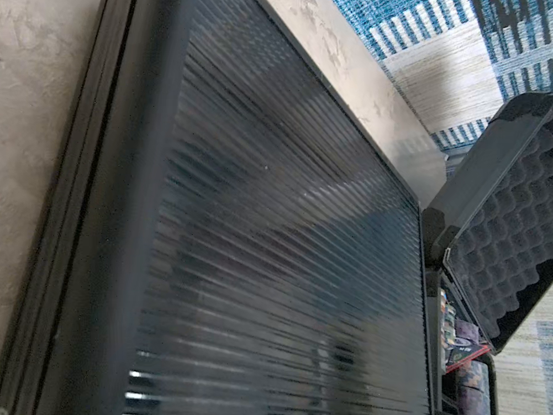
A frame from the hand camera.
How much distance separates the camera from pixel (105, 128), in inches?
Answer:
About 4.6 inches from the camera.
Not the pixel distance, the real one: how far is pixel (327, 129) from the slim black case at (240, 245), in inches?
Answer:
Just about 4.3 inches.
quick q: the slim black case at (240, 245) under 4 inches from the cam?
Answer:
No
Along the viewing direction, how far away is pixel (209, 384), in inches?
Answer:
Estimated at 4.8 inches.
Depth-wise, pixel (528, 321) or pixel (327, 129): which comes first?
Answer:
pixel (327, 129)
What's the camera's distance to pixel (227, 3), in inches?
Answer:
Somewhere near 6.5 inches.
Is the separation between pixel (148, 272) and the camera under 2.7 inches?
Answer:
No
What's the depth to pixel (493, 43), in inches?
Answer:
Looks like 23.7 inches.
